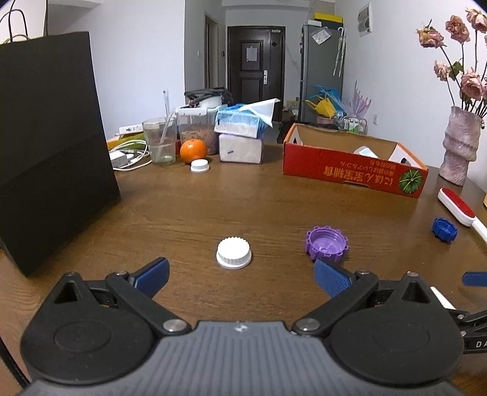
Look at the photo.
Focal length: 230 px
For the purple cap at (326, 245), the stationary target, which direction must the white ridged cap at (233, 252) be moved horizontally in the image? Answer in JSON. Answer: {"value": "right"}
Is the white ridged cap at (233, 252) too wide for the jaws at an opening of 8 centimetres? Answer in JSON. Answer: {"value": false}
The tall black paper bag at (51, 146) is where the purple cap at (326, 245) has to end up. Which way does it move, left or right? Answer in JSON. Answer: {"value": "left"}
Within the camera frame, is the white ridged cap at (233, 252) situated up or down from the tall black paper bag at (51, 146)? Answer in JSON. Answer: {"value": "down"}
